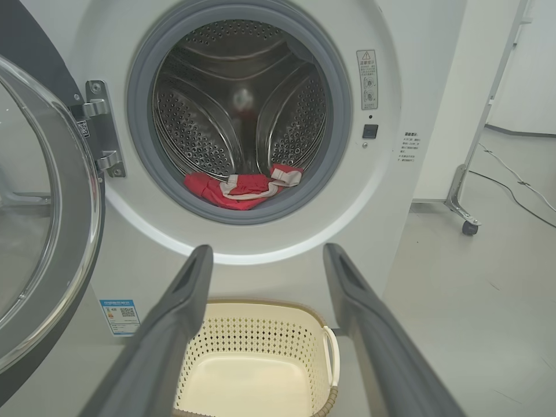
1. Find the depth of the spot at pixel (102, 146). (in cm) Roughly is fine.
37 cm
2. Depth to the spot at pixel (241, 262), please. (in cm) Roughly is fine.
49 cm
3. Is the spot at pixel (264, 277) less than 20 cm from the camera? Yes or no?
no
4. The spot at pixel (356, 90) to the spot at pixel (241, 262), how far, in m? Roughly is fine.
0.32 m
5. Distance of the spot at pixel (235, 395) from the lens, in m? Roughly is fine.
0.49 m
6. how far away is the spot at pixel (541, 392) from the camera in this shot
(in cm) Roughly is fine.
53 cm
